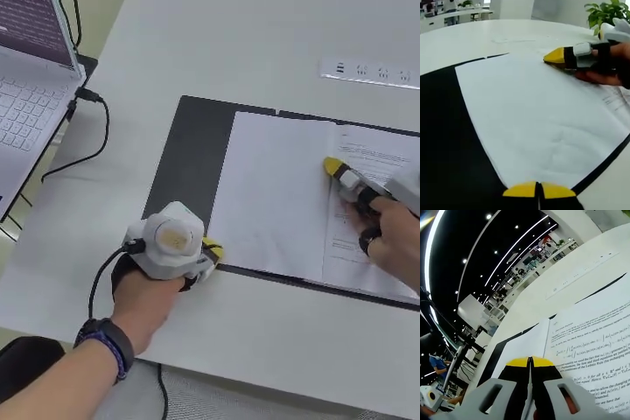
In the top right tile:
[request] Check the photo: how much farther is the surface at (595, 175) than the surface at (547, 191)? Roughly is fine.
[reply] ~4 centimeters.
[request] Looking at this photo, what's the depth of the potted plant at (613, 12)? Roughly is fine.
[reply] ~60 centimeters.
[request] From this vantage point, how far off is the surface at (446, 179)? Roughly is fine.
[reply] ~11 centimeters.
[request] camera to the surface at (583, 99) distance pls
Roughly is fine.
[reply] ~21 centimeters.
